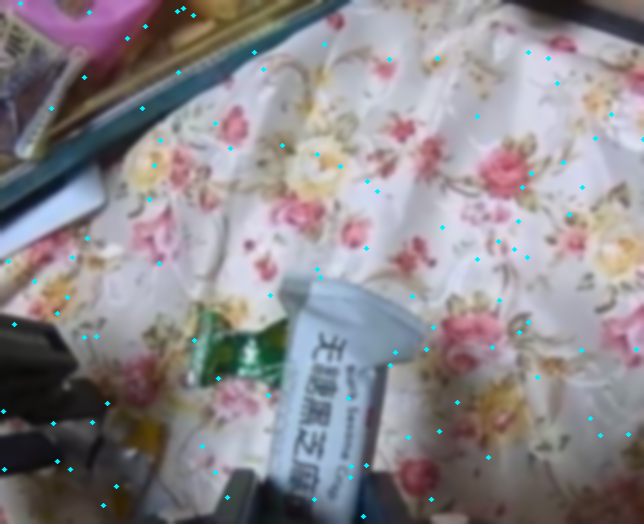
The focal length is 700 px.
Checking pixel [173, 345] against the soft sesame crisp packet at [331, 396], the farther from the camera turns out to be pixel [173, 345].
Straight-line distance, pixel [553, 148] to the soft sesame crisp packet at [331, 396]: 18.5 cm.
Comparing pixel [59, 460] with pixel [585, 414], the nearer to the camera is pixel [585, 414].
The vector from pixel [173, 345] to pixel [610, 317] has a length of 18.3 cm.
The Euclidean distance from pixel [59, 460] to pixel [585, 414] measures 22.1 cm.
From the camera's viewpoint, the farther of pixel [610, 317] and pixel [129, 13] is pixel [129, 13].
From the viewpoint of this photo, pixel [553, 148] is 27.8 cm away.
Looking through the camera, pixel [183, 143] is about 30.9 cm away.
